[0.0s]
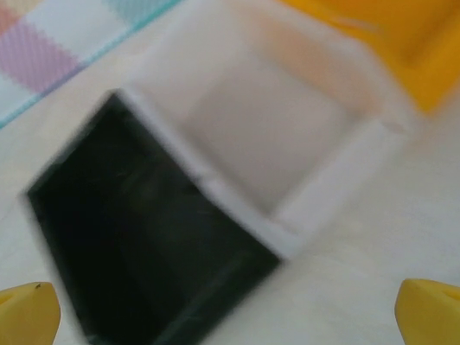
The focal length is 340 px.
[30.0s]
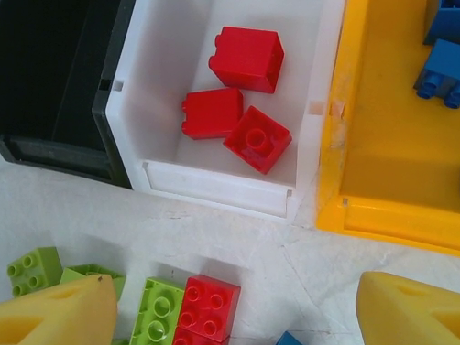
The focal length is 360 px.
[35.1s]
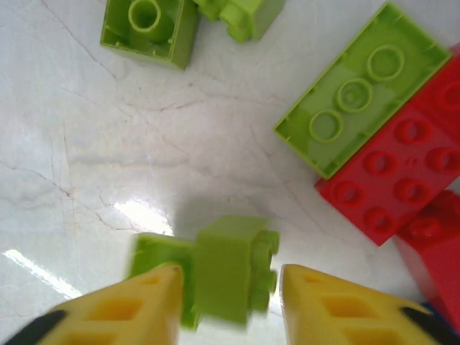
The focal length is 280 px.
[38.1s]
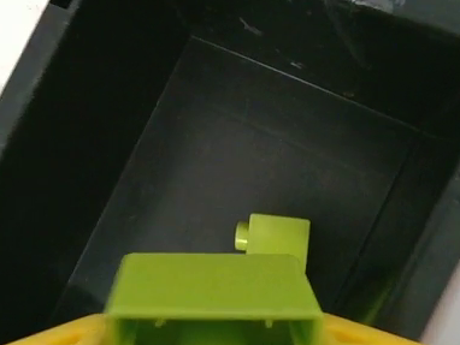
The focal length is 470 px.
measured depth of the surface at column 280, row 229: 15.2 cm
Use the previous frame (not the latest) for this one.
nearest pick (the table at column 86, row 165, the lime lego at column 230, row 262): the lime lego
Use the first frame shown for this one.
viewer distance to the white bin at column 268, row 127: 28.7 cm
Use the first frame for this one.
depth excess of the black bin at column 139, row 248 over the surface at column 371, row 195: 6.6 cm
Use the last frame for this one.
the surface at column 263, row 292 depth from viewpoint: 7.9 cm
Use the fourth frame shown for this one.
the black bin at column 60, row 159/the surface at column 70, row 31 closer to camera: the surface at column 70, row 31
